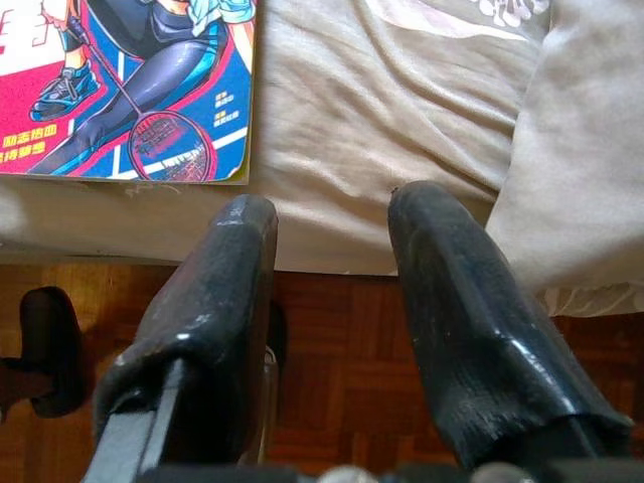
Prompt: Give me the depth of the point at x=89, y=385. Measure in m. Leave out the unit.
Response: 0.703

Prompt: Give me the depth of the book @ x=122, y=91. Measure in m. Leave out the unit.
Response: 0.235

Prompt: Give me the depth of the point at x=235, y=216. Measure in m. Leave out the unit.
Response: 0.077

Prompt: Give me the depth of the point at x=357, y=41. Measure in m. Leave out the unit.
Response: 0.239

